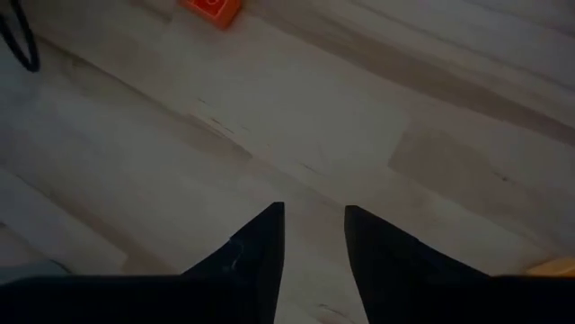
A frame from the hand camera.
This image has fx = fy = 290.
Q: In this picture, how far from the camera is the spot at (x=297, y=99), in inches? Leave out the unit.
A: 10.1
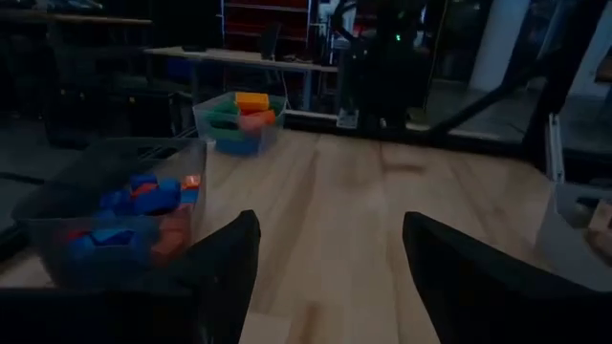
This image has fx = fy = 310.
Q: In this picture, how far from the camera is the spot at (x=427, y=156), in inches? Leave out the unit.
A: 26.4
